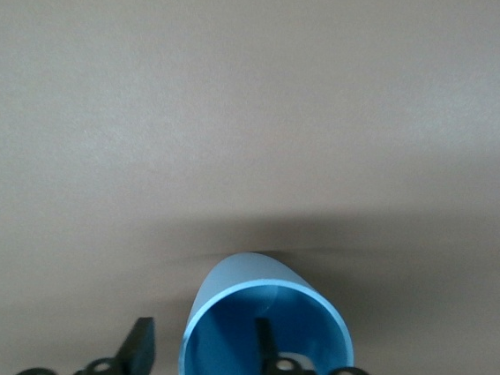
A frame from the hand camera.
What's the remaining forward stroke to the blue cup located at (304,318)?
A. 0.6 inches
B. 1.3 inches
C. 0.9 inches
B.

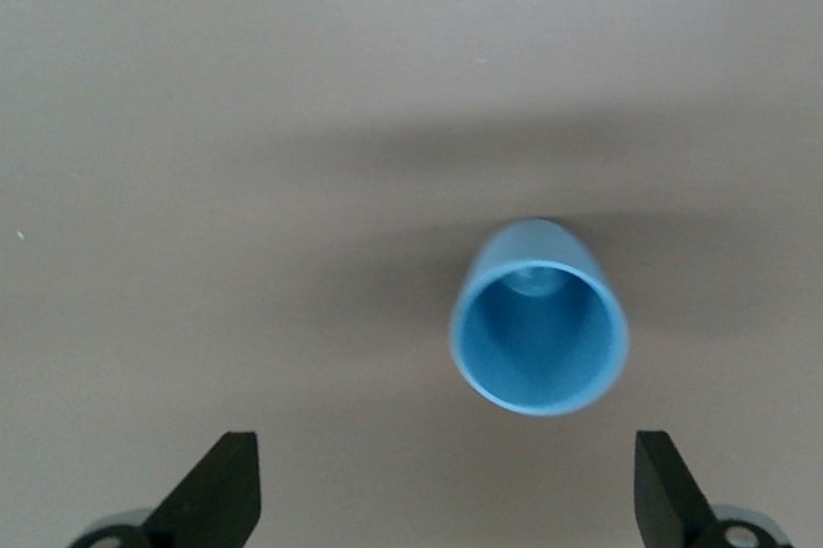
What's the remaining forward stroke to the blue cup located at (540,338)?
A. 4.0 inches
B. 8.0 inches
B.

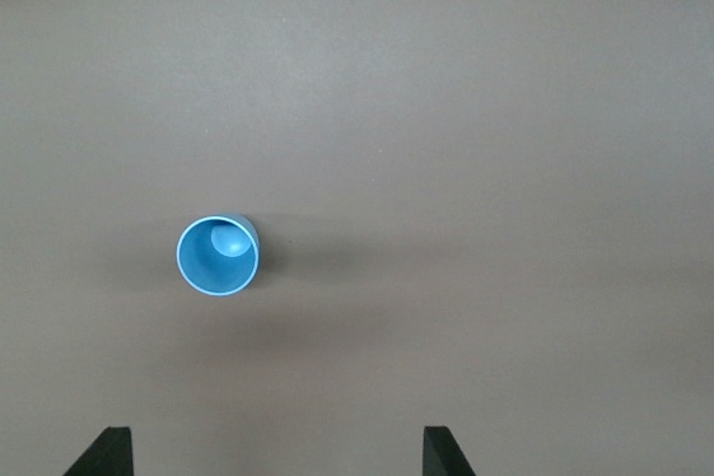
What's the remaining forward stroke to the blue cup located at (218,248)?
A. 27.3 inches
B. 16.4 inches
B.

